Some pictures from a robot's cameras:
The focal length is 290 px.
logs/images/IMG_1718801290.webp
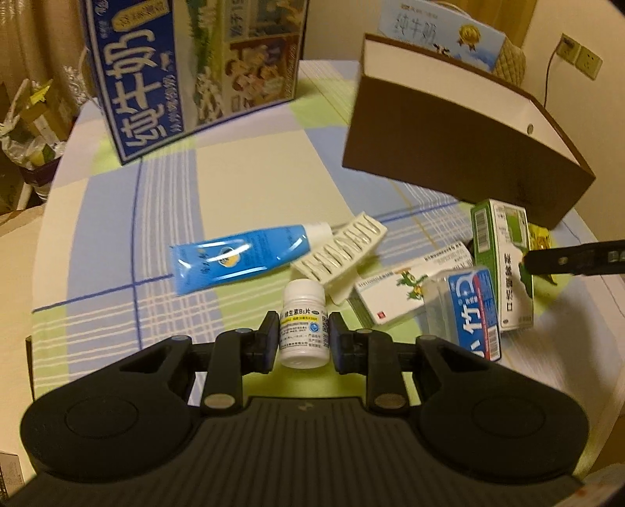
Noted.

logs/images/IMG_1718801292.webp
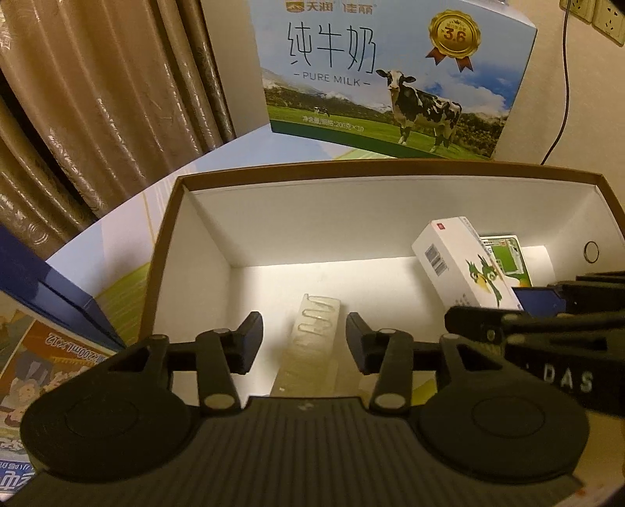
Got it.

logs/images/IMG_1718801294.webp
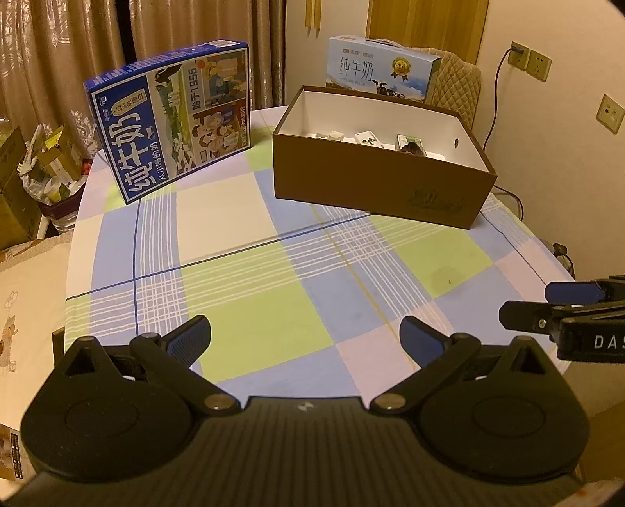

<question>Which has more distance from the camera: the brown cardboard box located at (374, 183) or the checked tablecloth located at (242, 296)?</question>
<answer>The brown cardboard box sits farther back.</answer>
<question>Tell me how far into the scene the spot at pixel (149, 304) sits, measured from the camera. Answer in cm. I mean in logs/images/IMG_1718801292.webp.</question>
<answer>It's about 12.8 centimetres away.</answer>
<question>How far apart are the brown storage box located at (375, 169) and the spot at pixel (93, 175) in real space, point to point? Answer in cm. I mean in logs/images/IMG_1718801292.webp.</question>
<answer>Close to 131.6 centimetres.</answer>
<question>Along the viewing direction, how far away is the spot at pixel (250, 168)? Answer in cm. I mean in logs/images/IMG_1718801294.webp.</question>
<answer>The depth is 53.5 centimetres.</answer>
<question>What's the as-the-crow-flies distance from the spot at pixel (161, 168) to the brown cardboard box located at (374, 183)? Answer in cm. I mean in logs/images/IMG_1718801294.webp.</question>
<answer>They're about 36.6 centimetres apart.</answer>
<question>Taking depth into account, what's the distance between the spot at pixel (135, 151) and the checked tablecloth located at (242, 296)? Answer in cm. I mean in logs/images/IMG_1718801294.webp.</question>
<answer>roughly 30.3 centimetres</answer>
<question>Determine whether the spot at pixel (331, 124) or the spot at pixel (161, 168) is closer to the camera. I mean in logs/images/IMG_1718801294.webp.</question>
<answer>The spot at pixel (161, 168).</answer>
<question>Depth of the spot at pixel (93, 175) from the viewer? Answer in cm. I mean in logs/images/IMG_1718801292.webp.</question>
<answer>Close to 100.8 centimetres.</answer>
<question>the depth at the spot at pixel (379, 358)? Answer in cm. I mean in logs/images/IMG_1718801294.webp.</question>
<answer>The depth is 30.5 centimetres.</answer>
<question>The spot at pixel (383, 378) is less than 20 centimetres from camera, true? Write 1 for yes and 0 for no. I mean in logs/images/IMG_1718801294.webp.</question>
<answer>0</answer>
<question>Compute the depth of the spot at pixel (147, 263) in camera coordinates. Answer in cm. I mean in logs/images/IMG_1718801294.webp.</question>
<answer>37.8 centimetres.</answer>
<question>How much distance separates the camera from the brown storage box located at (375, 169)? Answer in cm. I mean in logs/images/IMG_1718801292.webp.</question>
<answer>Around 16.5 centimetres.</answer>
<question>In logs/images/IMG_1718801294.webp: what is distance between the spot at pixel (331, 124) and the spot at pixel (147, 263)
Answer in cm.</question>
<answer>Straight line: 47.1 centimetres.</answer>
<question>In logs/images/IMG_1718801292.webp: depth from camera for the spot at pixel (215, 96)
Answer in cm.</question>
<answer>Roughly 105.9 centimetres.</answer>
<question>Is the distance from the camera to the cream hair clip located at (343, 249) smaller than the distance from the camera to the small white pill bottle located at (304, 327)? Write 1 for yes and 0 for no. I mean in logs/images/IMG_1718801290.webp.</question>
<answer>0</answer>
